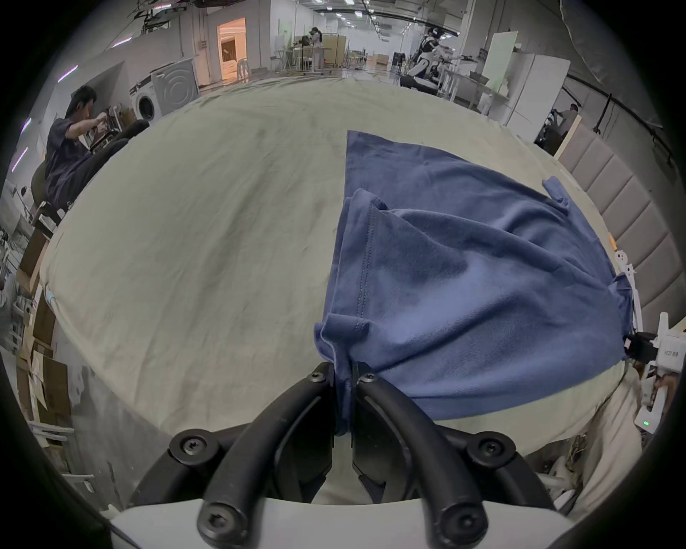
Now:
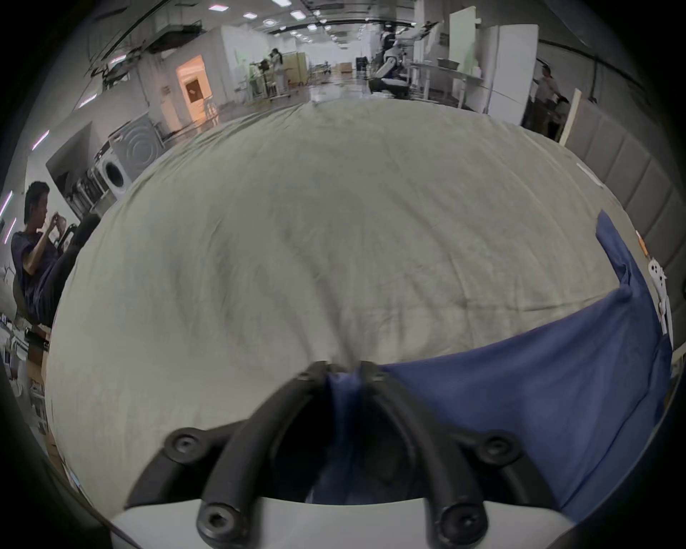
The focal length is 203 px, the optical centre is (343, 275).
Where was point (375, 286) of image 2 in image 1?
[387, 130]
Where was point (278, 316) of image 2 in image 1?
[345, 128]
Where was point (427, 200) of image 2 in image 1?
[417, 123]
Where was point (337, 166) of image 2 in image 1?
[373, 105]
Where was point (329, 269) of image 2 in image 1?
[368, 124]
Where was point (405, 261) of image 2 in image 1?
[401, 130]
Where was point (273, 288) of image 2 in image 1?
[342, 123]
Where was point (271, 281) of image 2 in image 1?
[341, 122]
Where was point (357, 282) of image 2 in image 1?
[380, 128]
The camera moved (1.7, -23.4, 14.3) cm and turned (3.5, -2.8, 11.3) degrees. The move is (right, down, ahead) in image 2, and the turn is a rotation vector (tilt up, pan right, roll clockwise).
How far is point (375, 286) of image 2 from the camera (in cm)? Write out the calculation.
Match in image 1: (387, 130)
Lens distortion: too large to triangulate
Estimated depth ~ 13.8 cm
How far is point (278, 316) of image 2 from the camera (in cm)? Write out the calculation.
Match in image 1: (345, 128)
Lens distortion: too large to triangulate
Estimated depth ~ 13.1 cm
